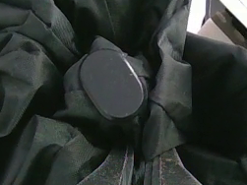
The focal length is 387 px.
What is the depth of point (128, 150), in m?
0.121
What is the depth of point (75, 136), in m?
0.127
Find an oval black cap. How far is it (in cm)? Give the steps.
Pixel: (113, 85)
Endpoints: (90, 101), (134, 71)
Apparent span = sqrt((134 - 90)**2 + (101 - 71)**2) = 53 px
True span ~ 1.7 cm
Distance from the camera = focal length * true span / apparent span = 387 * 1.7 / 53 = 12.4 cm
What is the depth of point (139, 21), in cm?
16.2
